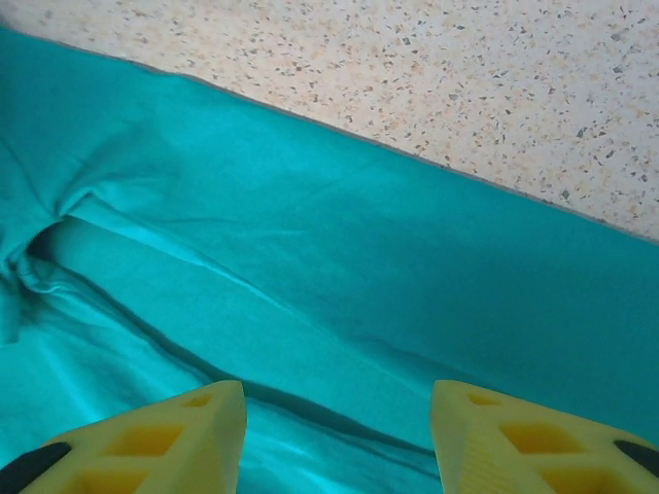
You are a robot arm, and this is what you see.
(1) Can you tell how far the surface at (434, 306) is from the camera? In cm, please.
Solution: Roughly 18.2 cm.
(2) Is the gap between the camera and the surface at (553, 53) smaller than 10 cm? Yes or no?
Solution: No.
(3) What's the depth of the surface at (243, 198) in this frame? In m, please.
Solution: Roughly 0.203 m.
